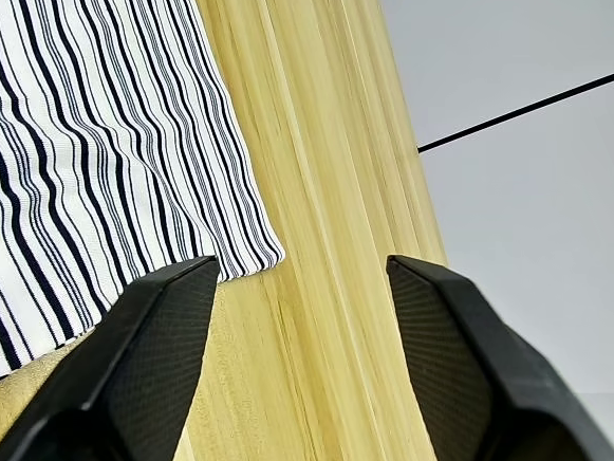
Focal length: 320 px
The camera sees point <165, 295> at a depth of 69 mm.
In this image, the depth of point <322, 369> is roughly 285 mm.
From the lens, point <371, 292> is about 397 mm away.
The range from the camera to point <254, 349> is 228 mm.
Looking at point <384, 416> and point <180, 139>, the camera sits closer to point <180, 139>.
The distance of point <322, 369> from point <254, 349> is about 87 mm.
